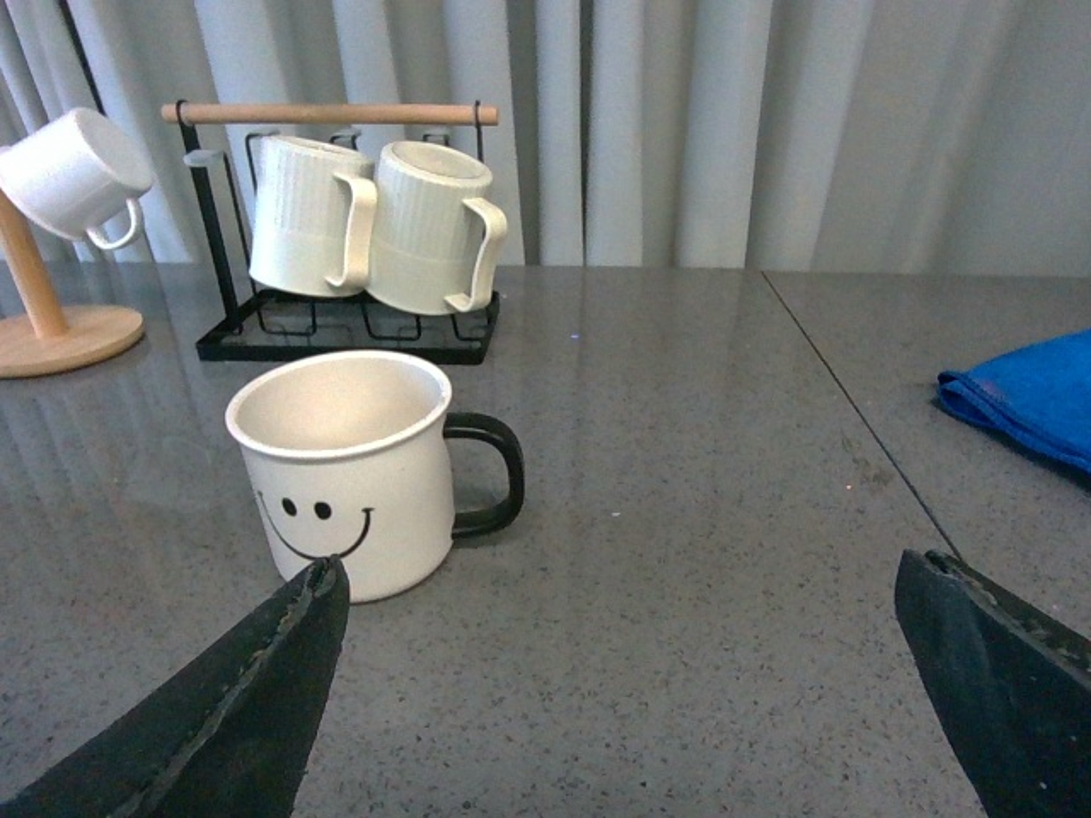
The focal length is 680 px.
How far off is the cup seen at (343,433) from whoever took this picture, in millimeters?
336

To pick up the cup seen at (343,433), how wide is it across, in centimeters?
10.8

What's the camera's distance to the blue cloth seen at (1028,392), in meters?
0.420

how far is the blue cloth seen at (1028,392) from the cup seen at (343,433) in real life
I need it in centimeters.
41.1

